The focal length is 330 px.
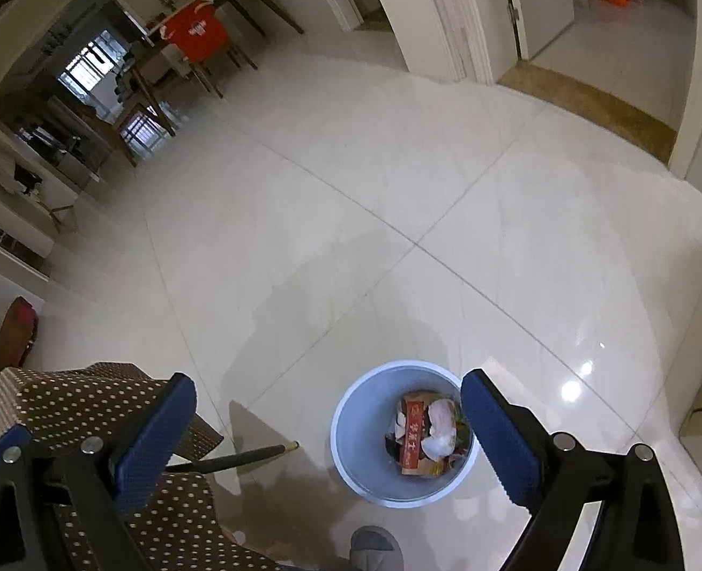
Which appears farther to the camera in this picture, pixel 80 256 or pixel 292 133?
pixel 80 256

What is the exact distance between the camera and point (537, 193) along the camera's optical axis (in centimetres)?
86.5

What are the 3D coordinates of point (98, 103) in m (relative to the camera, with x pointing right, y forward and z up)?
(-3.520, 3.122, 2.598)

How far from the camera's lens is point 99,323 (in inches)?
57.81

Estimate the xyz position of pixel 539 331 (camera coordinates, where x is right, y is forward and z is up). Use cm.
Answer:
(46.1, 71.0, -11.2)

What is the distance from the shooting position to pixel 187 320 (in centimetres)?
116.8

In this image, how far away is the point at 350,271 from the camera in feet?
3.246

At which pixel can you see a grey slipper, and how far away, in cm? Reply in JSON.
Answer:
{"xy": [376, 554], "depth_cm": 54.8}

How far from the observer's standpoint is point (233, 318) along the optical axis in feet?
3.543

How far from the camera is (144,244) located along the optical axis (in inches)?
62.78

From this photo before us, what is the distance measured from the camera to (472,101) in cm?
113.5

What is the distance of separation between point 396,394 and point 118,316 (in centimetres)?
149.2

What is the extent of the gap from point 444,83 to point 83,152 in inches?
187.64

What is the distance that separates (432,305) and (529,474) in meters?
0.796

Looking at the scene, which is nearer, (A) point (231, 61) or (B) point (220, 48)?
(B) point (220, 48)

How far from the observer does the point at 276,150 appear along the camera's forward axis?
4.768 feet

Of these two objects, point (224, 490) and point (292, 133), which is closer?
point (224, 490)

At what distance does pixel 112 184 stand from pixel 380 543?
3.372 m
